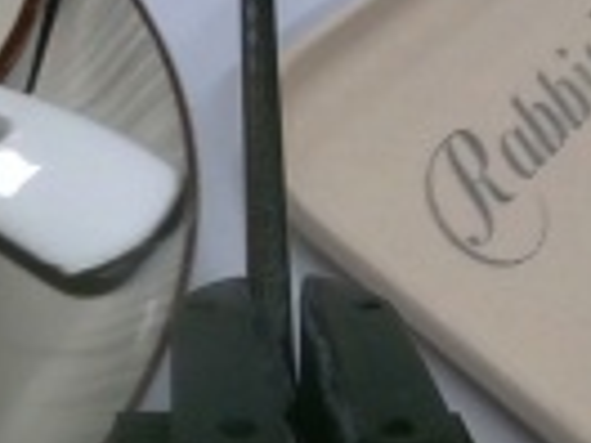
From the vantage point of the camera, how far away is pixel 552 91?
0.254 metres

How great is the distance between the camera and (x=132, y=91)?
0.177 meters

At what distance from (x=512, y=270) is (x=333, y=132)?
0.049 meters

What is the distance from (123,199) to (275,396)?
2.2 centimetres

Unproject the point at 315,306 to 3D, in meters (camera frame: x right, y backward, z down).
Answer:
(0.002, -0.104, 0.009)

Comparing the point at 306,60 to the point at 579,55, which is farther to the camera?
the point at 579,55

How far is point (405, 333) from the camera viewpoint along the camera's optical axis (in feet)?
0.318

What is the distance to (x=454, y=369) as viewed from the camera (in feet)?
0.645

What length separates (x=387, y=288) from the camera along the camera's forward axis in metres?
0.193

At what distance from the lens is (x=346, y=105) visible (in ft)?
0.748

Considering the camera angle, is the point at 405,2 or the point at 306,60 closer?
the point at 306,60

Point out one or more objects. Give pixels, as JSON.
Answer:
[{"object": "thin black chopstick", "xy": [257, 100]}]

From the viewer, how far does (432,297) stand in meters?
0.204

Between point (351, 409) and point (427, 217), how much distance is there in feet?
0.449

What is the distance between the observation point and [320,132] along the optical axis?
0.722ft

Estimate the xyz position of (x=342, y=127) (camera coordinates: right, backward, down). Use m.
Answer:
(0.010, -0.223, -0.021)

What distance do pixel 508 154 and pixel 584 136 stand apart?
0.024 metres
